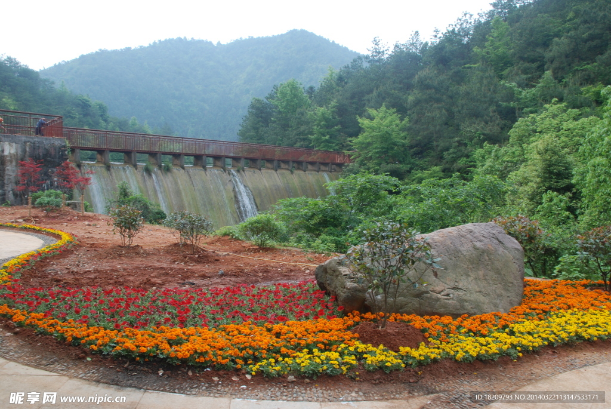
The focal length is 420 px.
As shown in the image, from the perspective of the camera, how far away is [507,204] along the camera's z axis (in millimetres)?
14570

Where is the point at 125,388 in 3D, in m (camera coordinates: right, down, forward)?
(-1.32, 1.35, 3.08)

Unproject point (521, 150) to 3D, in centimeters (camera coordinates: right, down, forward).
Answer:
(1014, -255, 1983)

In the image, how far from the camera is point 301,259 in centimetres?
888

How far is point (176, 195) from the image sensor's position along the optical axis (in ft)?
62.3

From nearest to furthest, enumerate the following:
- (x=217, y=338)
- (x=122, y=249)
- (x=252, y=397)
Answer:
1. (x=252, y=397)
2. (x=217, y=338)
3. (x=122, y=249)

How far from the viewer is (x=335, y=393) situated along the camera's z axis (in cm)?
319

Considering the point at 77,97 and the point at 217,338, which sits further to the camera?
the point at 77,97

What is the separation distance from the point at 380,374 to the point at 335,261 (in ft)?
6.26

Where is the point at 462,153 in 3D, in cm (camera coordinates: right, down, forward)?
(987, -322, 2645)

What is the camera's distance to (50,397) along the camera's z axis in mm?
2863

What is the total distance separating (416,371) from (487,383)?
1.88ft

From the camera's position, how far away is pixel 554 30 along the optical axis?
27.1 metres

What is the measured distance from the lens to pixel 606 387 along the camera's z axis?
11.3 feet

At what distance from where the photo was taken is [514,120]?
85.5ft

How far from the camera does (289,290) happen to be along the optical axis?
19.5 feet

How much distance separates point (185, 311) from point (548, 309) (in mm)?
4303

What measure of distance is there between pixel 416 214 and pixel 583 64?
2077cm

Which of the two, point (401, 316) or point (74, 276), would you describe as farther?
point (74, 276)

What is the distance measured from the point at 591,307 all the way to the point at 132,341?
5357 millimetres

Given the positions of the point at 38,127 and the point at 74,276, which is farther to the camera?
the point at 38,127

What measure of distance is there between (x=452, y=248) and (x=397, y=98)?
2994cm

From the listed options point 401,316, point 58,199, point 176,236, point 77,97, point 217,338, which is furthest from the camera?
point 77,97
